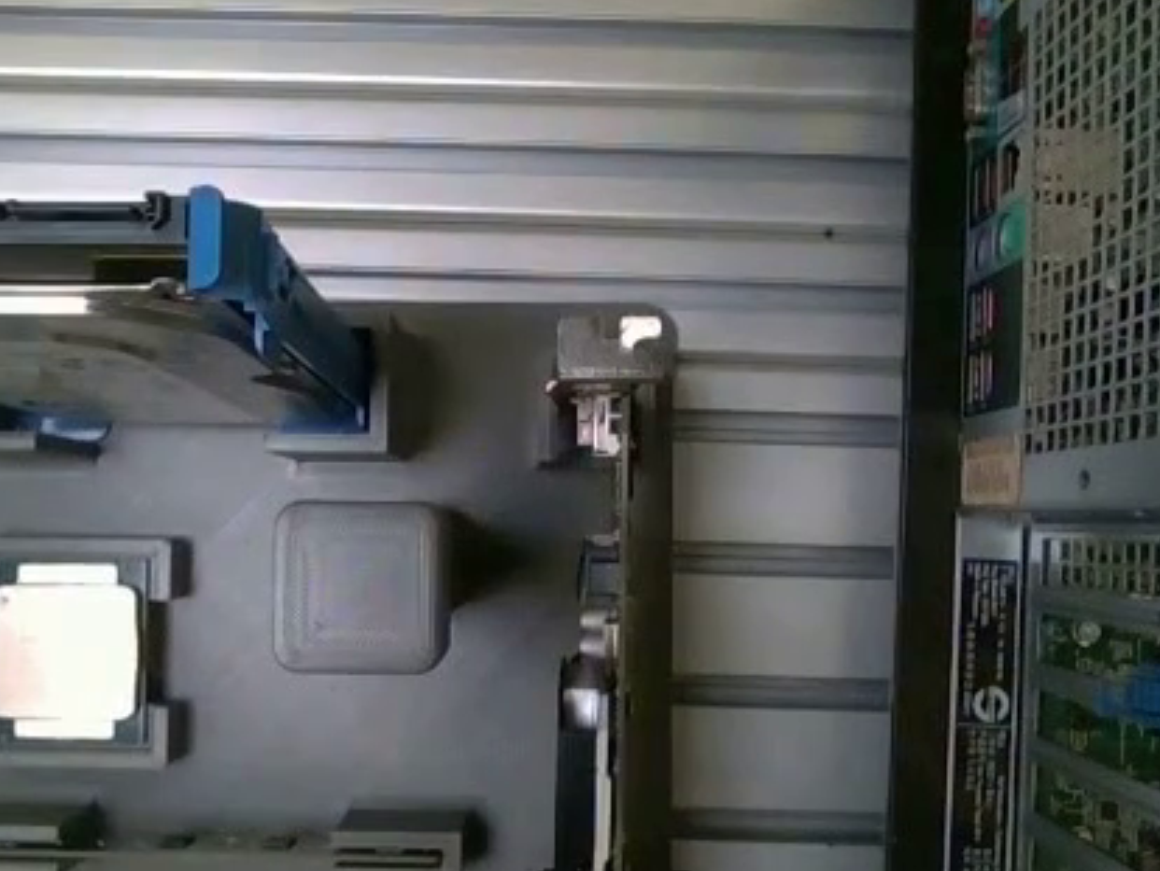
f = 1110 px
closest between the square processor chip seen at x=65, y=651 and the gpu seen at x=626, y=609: The gpu
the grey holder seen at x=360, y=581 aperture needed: 2.9 cm
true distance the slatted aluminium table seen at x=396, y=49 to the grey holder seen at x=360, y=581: 21.1 cm
